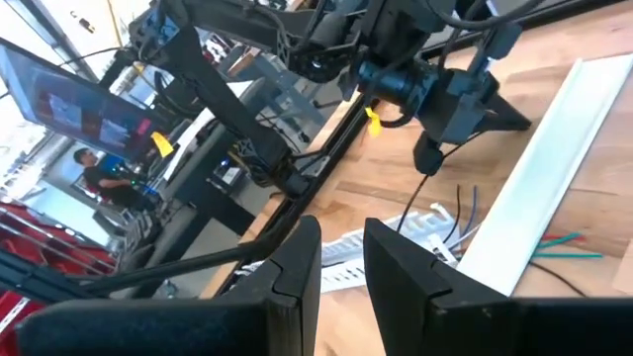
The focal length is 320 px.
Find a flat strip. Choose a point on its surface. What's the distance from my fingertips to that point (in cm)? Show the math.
Where the fingertips would meet: pixel (344, 233), depth ≈ 10.9 cm
Flat strip: pixel (540, 183), depth ≈ 31.9 cm
Forward = object depth − fingertip depth = 31.9 − 10.9 = 21.0 cm
Right of the fingertips ≈ 21.8 cm
Down from the fingertips ≈ -1.3 cm
Distance = √(forward² + right² + down²) = √(21.0² + 21.8² + (-1.3)²) = 30.3 cm
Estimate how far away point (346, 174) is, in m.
0.617
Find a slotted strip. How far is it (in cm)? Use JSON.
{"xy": [343, 274], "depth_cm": 40.2}
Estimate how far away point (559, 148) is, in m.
0.327
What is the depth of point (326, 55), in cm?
35.2
